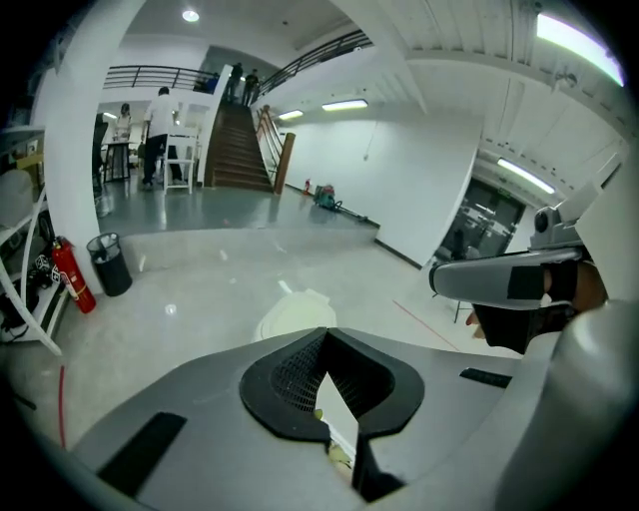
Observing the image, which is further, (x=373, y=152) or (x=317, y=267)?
(x=373, y=152)

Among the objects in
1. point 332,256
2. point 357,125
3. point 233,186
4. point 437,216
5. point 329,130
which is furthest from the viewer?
point 329,130

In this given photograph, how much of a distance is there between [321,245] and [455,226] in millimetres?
4444

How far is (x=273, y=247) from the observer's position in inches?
55.61

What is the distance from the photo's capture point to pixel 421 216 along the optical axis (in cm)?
223.2

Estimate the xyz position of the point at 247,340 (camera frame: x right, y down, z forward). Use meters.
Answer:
(-0.391, 0.449, 0.668)

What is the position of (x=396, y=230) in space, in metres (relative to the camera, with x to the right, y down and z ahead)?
(1.347, -0.437, 2.580)

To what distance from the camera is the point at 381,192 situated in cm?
265.8

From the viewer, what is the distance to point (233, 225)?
112.8 centimetres

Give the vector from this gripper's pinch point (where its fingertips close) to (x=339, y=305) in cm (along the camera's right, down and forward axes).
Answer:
(12.2, 34.7, 101.1)

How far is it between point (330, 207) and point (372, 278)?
1.88 m

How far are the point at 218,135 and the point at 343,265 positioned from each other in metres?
2.82

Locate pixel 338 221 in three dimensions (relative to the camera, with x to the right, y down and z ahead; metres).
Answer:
(0.256, -0.528, 2.377)

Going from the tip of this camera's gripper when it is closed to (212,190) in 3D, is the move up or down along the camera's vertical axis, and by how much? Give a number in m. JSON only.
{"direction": "up", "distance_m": 1.040}

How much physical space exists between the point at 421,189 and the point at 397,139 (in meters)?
1.08

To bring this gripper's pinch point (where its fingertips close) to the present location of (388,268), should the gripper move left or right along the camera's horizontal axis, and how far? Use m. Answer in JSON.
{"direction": "right", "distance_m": 0.917}

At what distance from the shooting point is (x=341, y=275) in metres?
1.51

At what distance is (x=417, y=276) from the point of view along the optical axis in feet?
6.86

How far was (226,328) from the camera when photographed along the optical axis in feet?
2.22

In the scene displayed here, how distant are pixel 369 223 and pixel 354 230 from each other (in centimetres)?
89.8

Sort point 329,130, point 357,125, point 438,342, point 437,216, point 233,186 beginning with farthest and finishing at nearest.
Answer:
point 329,130, point 357,125, point 233,186, point 437,216, point 438,342

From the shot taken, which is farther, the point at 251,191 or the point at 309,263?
the point at 251,191

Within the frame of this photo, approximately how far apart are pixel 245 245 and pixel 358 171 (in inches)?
109.80

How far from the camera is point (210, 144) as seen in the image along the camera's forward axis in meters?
1.75

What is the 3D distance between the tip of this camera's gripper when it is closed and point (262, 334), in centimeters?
35.1

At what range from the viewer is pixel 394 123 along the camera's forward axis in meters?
2.18

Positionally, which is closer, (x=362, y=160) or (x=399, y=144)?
(x=399, y=144)
